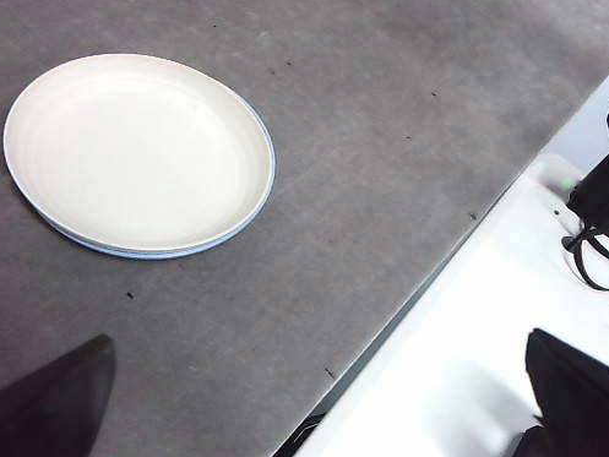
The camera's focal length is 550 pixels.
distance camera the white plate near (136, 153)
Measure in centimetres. 48.2 centimetres
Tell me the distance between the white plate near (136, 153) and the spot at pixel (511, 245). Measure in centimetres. 35.4 centimetres
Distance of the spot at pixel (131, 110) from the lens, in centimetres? 50.5 centimetres
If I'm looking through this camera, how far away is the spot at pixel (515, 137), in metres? 0.616 metres
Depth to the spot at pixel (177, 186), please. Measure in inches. 18.7 inches
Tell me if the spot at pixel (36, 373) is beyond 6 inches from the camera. No
